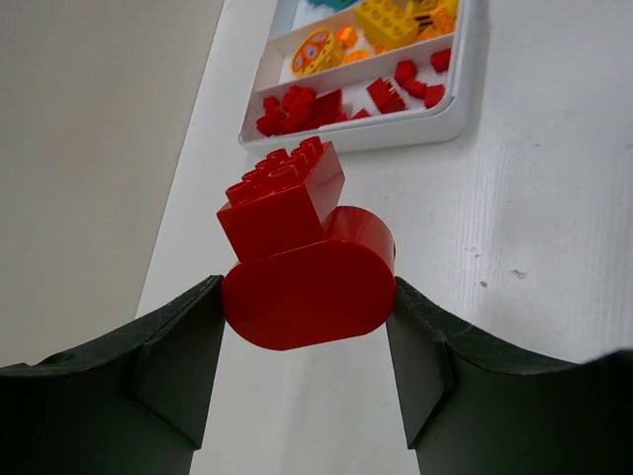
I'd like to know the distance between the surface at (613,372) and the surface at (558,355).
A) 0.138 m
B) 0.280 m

B

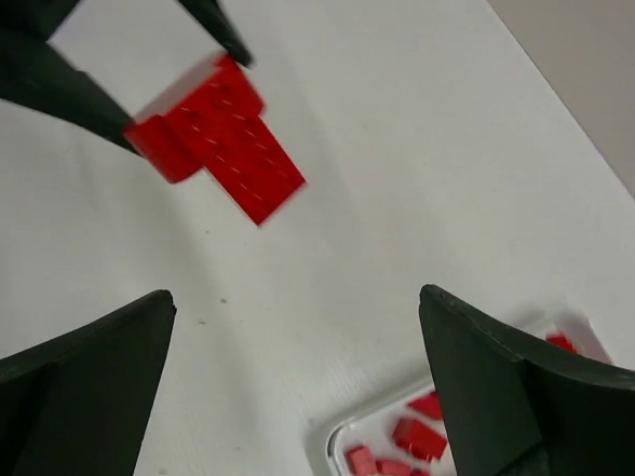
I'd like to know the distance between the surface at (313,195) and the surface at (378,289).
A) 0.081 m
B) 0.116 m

B

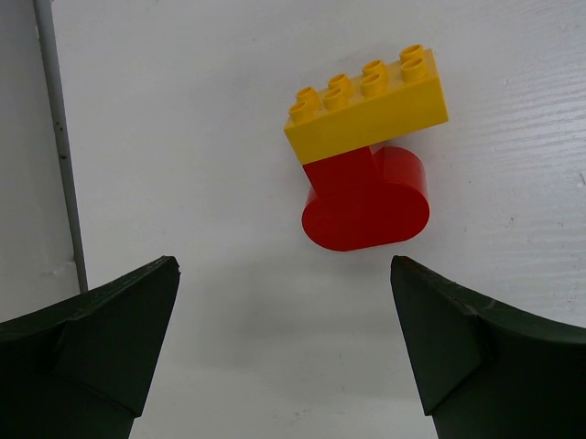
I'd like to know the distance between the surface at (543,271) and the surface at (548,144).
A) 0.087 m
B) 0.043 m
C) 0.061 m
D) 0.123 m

C

